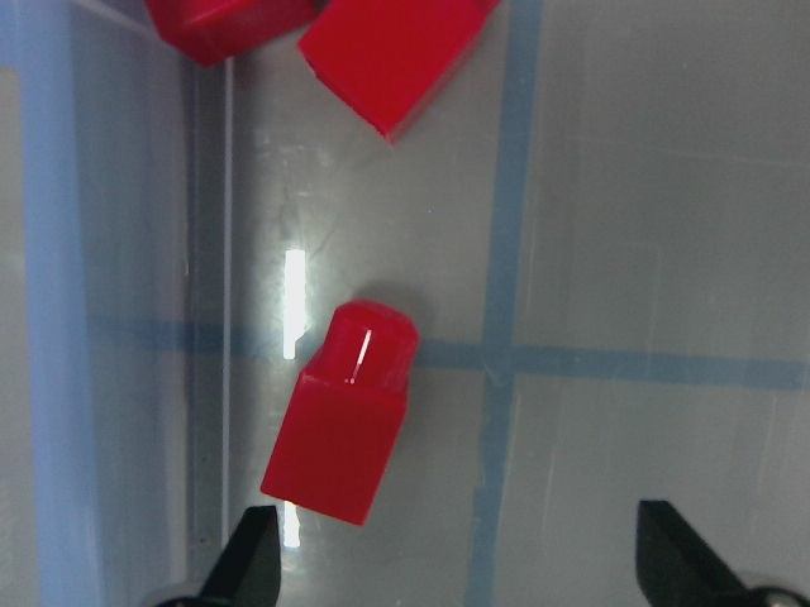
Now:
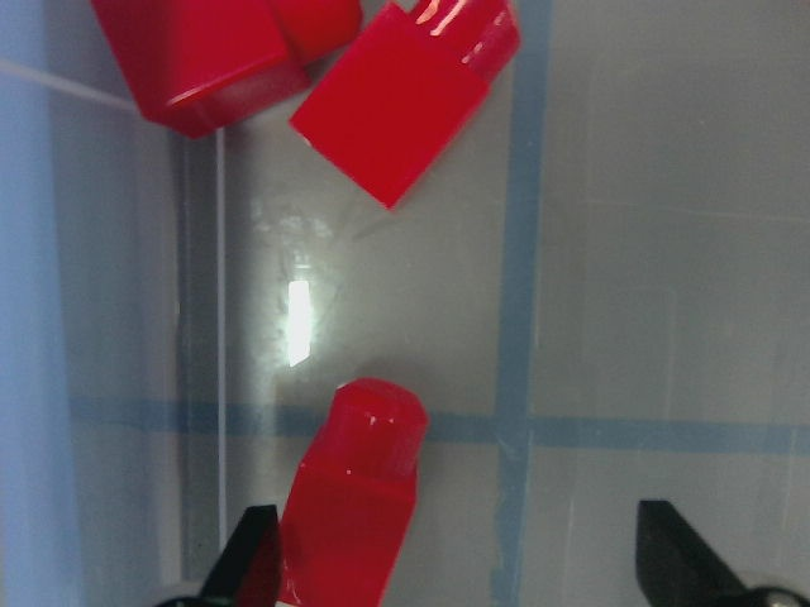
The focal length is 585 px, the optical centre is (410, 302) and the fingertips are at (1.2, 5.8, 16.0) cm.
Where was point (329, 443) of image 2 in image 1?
[328, 354]
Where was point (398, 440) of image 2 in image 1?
[391, 354]
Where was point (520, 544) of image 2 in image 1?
[503, 465]
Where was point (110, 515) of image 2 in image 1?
[123, 426]
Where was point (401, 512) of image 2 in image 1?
[393, 420]
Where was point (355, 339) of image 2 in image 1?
[352, 265]
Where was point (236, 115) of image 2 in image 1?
[244, 45]
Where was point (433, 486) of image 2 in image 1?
[422, 407]
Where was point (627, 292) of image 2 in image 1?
[613, 230]
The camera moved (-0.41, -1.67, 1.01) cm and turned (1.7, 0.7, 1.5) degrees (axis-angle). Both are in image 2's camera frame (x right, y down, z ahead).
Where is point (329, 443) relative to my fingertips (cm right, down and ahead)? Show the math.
In image 1: (328, 354)
Lens distortion: small
Corrected for the turn = (328, 354) rotated by (-1.7, -0.7, -1.5) degrees = (322, 374)
Shift in y = 374 - 443 = -69 px
Pixels from centre = 374 - 302 = 72 px
Depth = (focal length * move down - pixels from centre * move ahead) / shift = (585 * (-1.67) - 72 * 1.01) / (-69) = (-976.95 - 72.72) / (-69) = -1049.67 / (-69) = 15.2 cm
Right of the camera = (x - centre x) * depth / focal length = (329 - 410) * 15.2 / 585 = -2.1 cm
Down from the camera = (y - centre y) * depth / focal length = (443 - 302) * 15.2 / 585 = 3.7 cm
From the fingertips = (right, down, depth) - fingertips = (-2.1, 3.7, 15.2) - (1.2, 5.8, 16.0) = (-3.3, -2.1, -0.8) cm
Would the fingertips close on that exact spot? no
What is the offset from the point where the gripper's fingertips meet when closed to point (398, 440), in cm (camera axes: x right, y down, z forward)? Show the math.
In image 1: (391, 354)
Lens distortion: small
Corrected for the turn = (391, 354) rotated by (-1.7, -0.7, -1.5) degrees = (385, 372)
Shift in y = 372 - 440 = -68 px
Pixels from centre = 372 - 302 = 70 px
Depth = (focal length * move down - pixels from centre * move ahead) / shift = (585 * (-1.67) - 70 * 1.01) / (-68) = (-976.95 - 70.7) / (-68) = -1047.65 / (-68) = 15.4 cm
Right of the camera = (x - centre x) * depth / focal length = (398 - 410) * 15.4 / 585 = -0.3 cm
Down from the camera = (y - centre y) * depth / focal length = (440 - 302) * 15.4 / 585 = 3.6 cm
From the fingertips = (right, down, depth) - fingertips = (-0.3, 3.6, 15.4) - (1.2, 5.8, 16.0) = (-1.5, -2.2, -0.6) cm
Would the fingertips close on that exact spot? no
